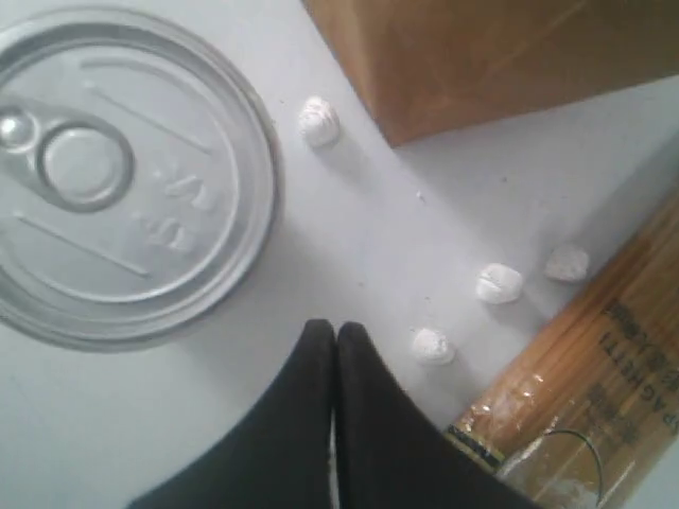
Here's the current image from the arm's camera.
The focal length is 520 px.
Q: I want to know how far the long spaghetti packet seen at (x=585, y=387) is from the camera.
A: Approximately 23.5 cm.
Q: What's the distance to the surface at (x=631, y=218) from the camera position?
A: 27.9 cm from the camera.
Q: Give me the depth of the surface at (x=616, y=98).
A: 28.3 cm or so.
